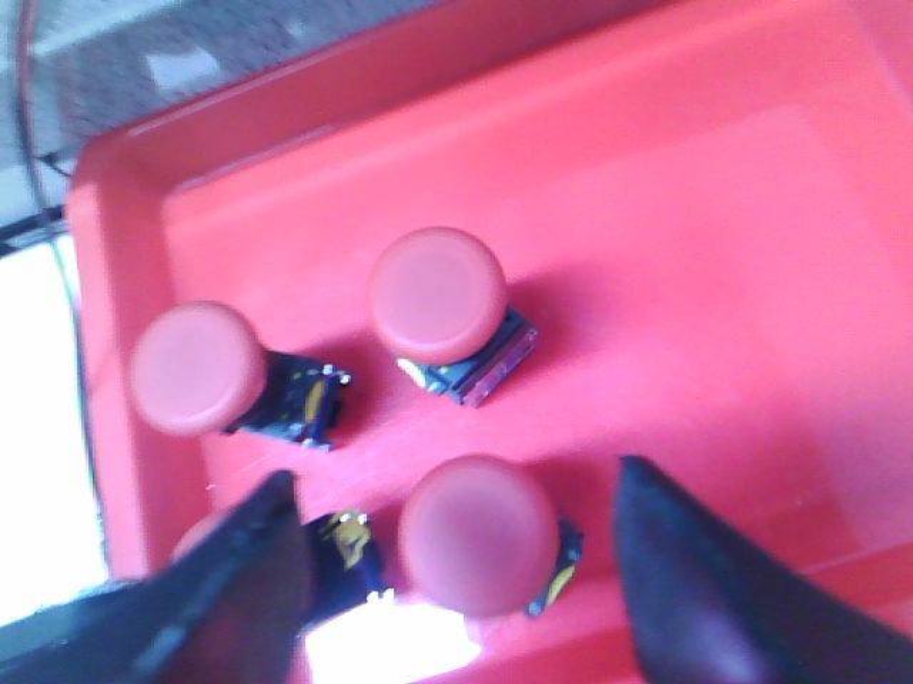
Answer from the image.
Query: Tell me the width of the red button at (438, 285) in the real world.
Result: roughly 3.7 cm
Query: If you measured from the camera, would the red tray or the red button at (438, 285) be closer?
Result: the red button
